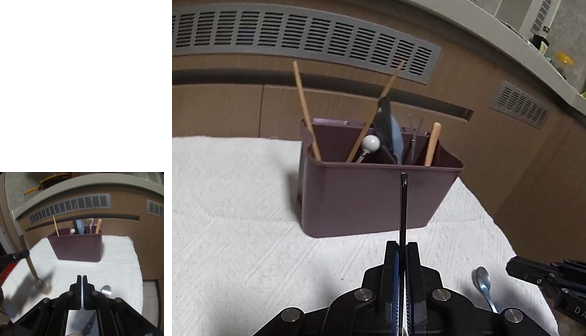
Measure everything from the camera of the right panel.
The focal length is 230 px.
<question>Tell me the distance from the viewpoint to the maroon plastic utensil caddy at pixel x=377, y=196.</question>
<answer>0.245 m</answer>
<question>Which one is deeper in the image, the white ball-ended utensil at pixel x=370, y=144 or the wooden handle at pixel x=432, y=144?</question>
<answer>The wooden handle</answer>
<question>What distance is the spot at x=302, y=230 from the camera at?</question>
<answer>0.254 m</answer>
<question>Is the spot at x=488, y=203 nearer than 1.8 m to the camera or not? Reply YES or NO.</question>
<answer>YES</answer>
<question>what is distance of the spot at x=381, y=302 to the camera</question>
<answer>0.068 m</answer>
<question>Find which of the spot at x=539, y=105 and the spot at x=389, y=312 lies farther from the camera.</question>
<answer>The spot at x=539, y=105</answer>
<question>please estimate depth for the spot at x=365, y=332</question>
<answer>0.058 m</answer>
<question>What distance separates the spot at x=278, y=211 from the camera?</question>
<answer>0.266 m</answer>
